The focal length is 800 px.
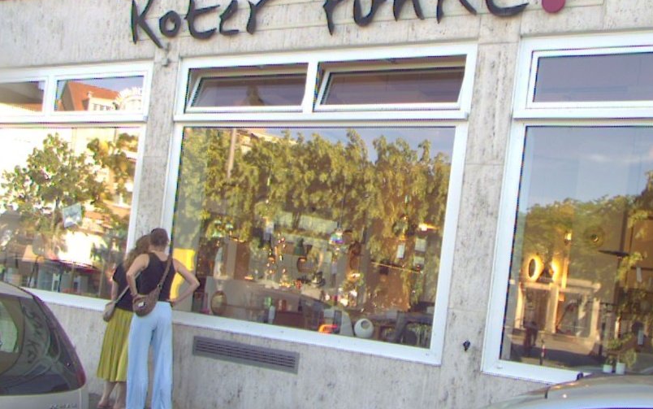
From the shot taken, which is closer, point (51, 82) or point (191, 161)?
point (191, 161)

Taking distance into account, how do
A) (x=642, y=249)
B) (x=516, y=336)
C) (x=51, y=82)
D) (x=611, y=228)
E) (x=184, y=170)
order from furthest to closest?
(x=642, y=249)
(x=611, y=228)
(x=51, y=82)
(x=184, y=170)
(x=516, y=336)

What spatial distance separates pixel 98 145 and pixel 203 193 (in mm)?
7498

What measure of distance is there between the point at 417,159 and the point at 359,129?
581 centimetres

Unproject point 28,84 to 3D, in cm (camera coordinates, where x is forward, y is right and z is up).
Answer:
(981, -352, 134)

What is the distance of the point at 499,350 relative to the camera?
6.29 meters

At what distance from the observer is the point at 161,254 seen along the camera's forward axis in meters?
7.48

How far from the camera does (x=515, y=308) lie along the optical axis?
633 centimetres

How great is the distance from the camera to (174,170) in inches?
330

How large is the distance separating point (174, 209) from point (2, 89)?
4.08 metres

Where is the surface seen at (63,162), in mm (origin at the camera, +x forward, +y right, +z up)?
(11737, -3764, 557)

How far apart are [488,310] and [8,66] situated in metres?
6.68

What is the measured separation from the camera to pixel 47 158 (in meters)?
11.5

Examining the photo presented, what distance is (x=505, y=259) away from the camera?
640 cm

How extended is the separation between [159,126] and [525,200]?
3.90 meters

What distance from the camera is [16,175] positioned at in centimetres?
1112

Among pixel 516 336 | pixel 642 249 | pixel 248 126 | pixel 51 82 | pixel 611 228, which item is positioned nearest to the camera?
pixel 516 336

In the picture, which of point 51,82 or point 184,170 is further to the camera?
point 51,82

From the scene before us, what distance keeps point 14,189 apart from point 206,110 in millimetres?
4177

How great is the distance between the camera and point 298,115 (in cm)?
765

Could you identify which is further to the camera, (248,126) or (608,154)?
(608,154)

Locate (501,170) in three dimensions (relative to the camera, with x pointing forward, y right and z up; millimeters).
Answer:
(6455, 1400, 252)

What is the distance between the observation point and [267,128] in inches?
309
